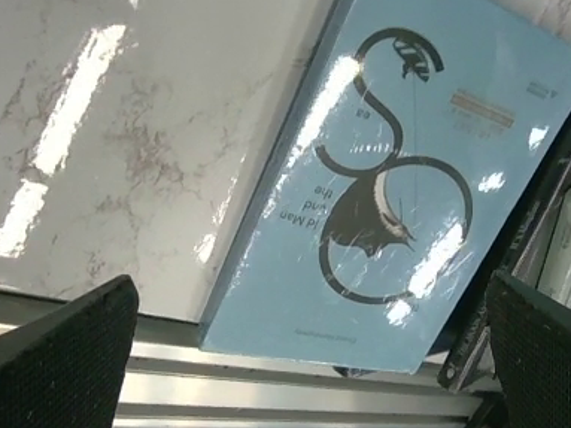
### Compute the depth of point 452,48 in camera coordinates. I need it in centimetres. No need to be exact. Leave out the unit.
27

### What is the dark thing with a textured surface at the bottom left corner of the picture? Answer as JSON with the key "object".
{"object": "gripper finger"}

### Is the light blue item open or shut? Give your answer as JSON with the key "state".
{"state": "shut"}

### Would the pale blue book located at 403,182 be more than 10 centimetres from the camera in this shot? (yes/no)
yes

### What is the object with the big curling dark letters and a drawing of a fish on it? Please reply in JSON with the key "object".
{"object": "book"}

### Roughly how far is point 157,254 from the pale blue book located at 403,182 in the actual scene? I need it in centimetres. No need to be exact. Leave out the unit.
13

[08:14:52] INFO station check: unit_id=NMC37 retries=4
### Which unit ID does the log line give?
The unit ID in the log line is NMC37.

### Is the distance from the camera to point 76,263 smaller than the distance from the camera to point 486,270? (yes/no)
yes

